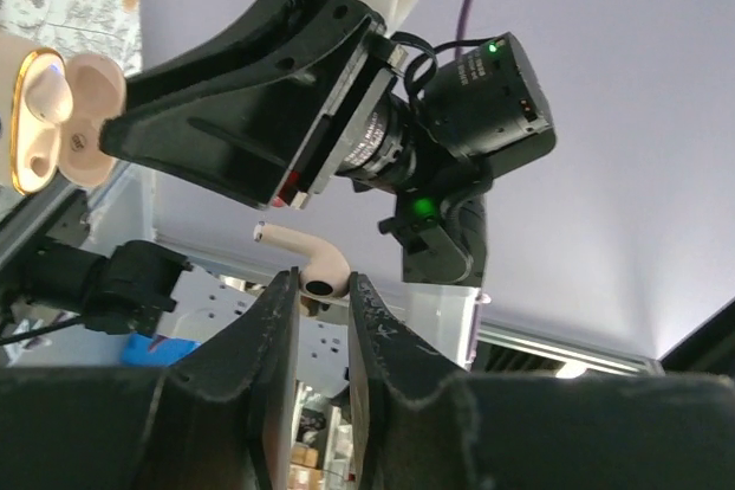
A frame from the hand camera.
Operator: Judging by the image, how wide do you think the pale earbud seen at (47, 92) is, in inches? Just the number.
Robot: 0.6
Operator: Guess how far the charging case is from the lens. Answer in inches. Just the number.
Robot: 6.6
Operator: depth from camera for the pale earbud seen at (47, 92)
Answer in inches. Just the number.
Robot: 6.5
